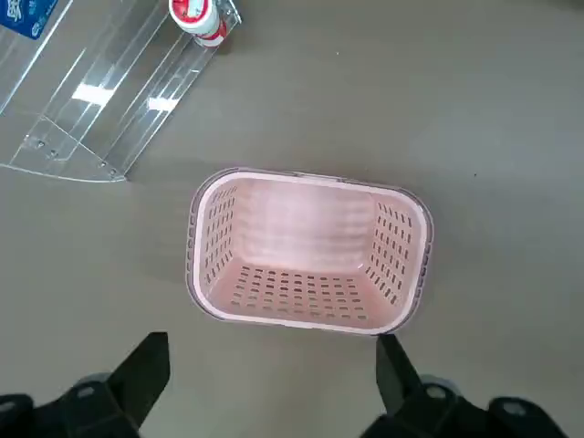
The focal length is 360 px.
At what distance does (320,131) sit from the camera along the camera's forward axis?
1.896 ft

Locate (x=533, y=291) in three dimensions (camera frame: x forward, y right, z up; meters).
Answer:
(0.642, 0.439, -0.124)

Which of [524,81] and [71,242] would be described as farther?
[71,242]

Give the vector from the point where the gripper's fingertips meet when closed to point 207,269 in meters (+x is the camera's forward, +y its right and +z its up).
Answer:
(0.319, -0.107, -0.010)

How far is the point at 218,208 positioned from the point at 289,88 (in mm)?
228

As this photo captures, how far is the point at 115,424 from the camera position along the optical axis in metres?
0.08

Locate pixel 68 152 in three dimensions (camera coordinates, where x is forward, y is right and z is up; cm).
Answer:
(57.0, -36.5, 11.6)

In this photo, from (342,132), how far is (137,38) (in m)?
0.35

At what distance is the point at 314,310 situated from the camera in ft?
1.65

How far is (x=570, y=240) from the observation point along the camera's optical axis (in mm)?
622

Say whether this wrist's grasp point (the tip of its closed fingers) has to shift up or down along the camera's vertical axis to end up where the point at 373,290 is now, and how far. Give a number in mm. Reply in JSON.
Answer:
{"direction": "down", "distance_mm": 52}

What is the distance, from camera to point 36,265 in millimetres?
617

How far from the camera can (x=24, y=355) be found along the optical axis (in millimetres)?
653

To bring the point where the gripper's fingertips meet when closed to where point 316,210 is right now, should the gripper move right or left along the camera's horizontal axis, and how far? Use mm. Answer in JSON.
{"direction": "right", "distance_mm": 46}

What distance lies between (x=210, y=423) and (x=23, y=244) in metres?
0.48

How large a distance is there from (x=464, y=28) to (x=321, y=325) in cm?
50.1

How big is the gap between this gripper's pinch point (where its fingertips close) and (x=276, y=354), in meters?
0.54

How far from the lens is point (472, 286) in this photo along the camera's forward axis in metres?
0.64

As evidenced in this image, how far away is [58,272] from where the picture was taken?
2.037ft

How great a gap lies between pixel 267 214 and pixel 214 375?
0.33m

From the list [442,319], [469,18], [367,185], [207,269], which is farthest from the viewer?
[442,319]

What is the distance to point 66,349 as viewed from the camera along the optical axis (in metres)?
0.65

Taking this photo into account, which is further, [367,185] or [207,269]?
[207,269]

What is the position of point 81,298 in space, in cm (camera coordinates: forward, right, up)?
(63.2, -38.1, -13.5)

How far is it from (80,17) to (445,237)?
681 millimetres

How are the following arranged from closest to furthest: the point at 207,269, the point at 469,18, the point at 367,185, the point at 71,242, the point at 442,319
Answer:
1. the point at 367,185
2. the point at 207,269
3. the point at 469,18
4. the point at 71,242
5. the point at 442,319

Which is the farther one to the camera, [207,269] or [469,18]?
[469,18]
